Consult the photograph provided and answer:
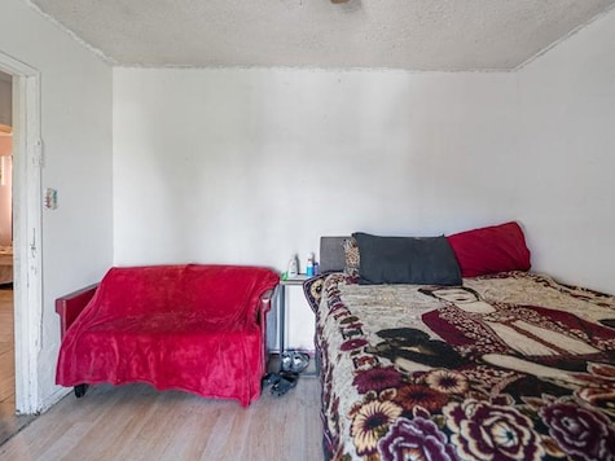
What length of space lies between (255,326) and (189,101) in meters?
1.94

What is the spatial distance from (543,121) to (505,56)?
1.92ft

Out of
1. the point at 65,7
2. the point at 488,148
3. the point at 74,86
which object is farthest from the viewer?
the point at 488,148

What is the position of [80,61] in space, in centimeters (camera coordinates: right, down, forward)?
(-165, -124, 238)

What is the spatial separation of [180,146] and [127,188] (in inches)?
22.5

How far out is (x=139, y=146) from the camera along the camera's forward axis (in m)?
2.78

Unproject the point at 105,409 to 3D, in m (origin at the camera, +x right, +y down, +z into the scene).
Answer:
(-1.23, 1.09, 2.10)

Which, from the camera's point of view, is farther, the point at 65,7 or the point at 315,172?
the point at 315,172

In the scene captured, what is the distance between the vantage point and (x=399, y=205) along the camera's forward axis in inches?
110

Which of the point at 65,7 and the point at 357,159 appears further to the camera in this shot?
the point at 357,159

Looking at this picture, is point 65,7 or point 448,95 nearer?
point 65,7

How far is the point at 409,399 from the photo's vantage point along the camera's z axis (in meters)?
0.89

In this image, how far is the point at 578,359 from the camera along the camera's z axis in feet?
3.68

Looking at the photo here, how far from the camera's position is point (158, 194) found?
2809mm

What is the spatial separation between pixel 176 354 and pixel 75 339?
25.7 inches

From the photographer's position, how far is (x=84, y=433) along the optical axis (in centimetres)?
189

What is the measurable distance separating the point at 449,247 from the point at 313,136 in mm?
1413

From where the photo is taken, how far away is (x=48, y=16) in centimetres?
205

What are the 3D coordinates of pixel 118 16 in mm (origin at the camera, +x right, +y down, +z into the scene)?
(-1176, -1341, 2012)

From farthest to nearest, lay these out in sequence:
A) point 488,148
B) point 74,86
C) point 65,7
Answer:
point 488,148 > point 74,86 > point 65,7

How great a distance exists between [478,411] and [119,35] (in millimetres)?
2882

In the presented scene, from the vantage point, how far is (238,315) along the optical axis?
7.75 ft

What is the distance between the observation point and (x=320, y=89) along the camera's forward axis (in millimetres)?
2716
